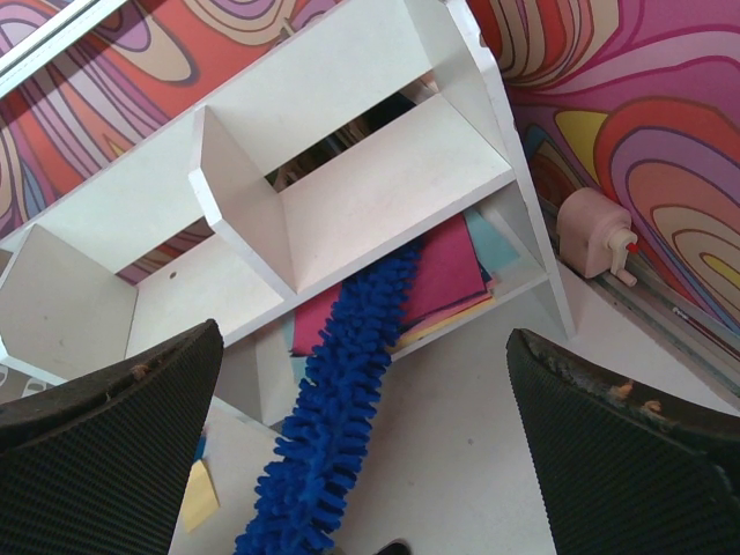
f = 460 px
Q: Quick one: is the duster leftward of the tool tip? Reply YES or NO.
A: YES
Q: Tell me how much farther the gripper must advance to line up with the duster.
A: Looks like 6.8 cm.
